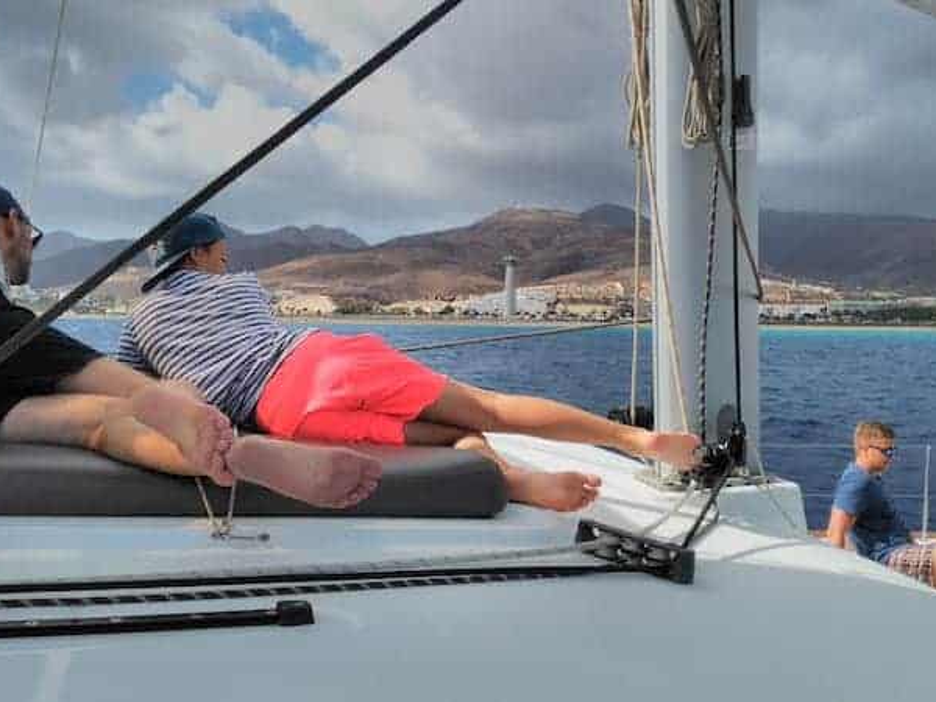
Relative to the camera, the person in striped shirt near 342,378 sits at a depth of 12 feet.
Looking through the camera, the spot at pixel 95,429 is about 11 feet away.
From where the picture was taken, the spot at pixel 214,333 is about 12 feet away.
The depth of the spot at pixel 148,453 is 10 feet.
